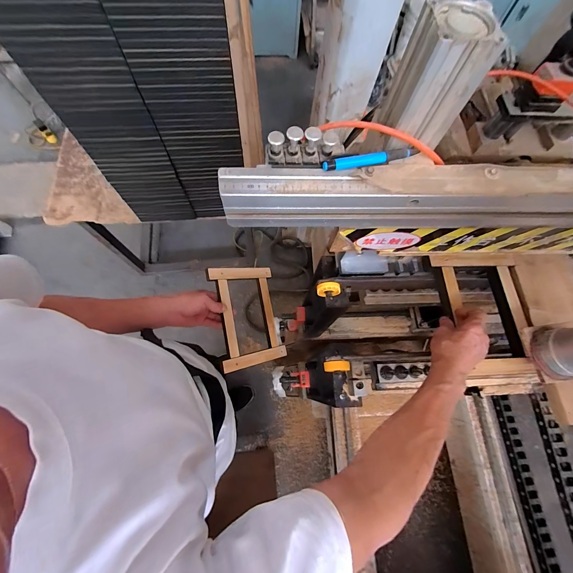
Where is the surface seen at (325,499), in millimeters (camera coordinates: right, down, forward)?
(39, 214, 273)

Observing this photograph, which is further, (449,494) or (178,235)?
(178,235)

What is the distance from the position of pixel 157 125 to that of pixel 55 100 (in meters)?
0.182

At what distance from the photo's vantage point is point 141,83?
1.724 ft

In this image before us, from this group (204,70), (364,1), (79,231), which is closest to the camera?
(204,70)

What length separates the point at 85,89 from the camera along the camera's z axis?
526mm

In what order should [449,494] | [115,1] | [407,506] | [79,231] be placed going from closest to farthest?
1. [407,506]
2. [115,1]
3. [449,494]
4. [79,231]

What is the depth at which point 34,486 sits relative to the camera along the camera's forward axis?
14.7 centimetres

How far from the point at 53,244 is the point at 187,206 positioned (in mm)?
1490

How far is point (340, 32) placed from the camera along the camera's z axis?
671 millimetres

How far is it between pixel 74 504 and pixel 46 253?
7.101ft

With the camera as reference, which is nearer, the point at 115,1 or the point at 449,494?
the point at 115,1

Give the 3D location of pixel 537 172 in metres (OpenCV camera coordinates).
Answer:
(0.322, -0.146, 0.348)

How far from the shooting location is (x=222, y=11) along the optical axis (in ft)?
1.416

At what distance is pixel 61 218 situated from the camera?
3.109 ft

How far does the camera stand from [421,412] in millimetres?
373

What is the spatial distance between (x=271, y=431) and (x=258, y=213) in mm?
1303

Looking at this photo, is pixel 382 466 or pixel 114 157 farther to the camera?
pixel 114 157

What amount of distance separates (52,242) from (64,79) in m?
1.677

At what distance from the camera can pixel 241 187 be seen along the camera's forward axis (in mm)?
325

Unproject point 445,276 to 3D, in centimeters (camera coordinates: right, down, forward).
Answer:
(32.1, -2.1, 54.9)

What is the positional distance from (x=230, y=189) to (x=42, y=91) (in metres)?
0.517

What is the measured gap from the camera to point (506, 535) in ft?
3.457
